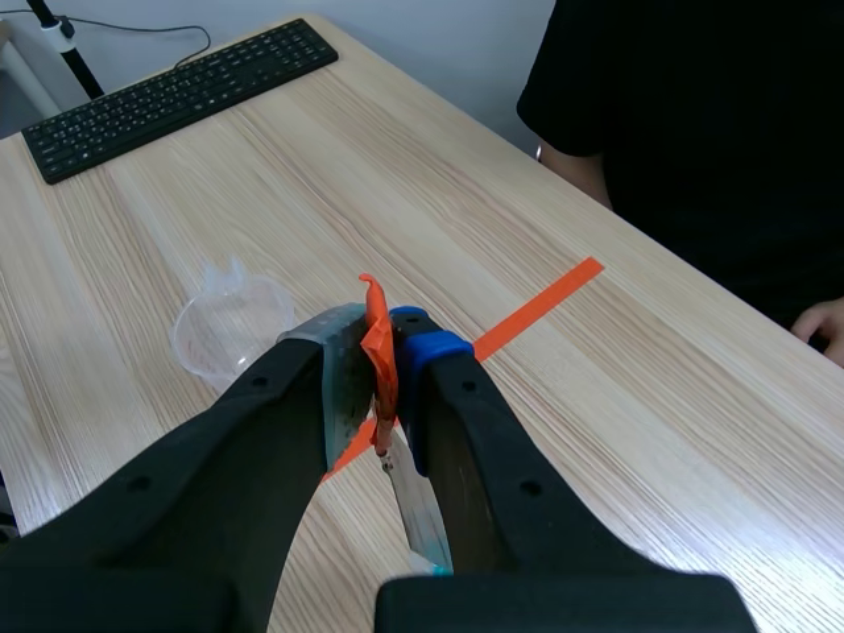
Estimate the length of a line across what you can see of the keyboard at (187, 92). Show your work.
Physical size ≈ 42.1 cm
Endpoints: (33, 158), (321, 36)
Size in the image = sqrt((321 - 33)^2 + (158 - 36)^2) = 313 px
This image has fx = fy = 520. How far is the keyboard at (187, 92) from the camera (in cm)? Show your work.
Distance = focal length * physical size / size in the image = 520 * 42.1 / 313 = 69.9 cm
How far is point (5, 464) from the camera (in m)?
0.434
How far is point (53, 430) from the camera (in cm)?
44.9
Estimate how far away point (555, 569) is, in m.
0.054
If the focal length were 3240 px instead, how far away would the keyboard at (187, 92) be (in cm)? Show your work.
Distance = focal length * physical size / size in the image = 3240 * 42.1 / 313 = 435.8 cm
